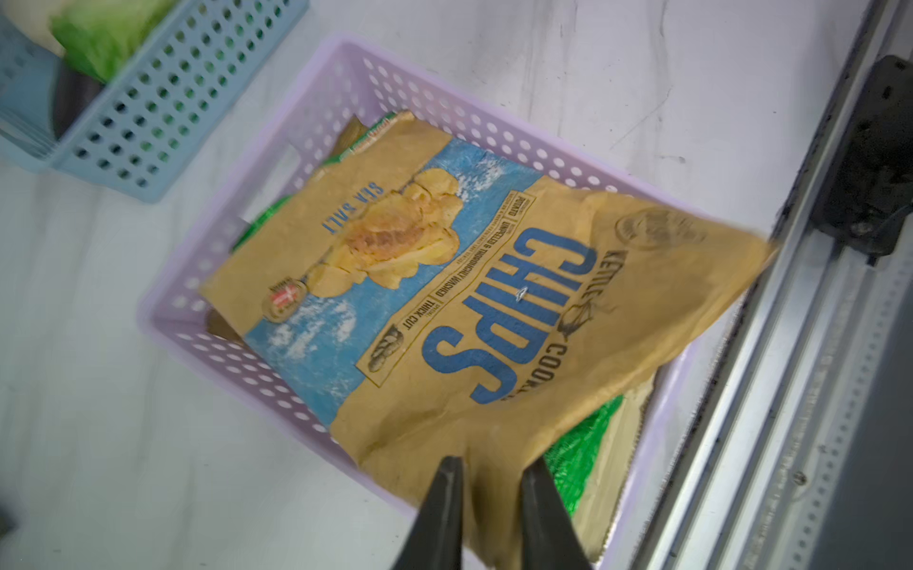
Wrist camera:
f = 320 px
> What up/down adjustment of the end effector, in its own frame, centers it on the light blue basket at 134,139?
up: 6.9 cm
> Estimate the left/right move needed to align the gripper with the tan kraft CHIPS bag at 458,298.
left: 0.8 cm
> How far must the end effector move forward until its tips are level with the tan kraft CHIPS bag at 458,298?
9.9 cm
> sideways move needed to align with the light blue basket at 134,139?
left: 29.5 cm
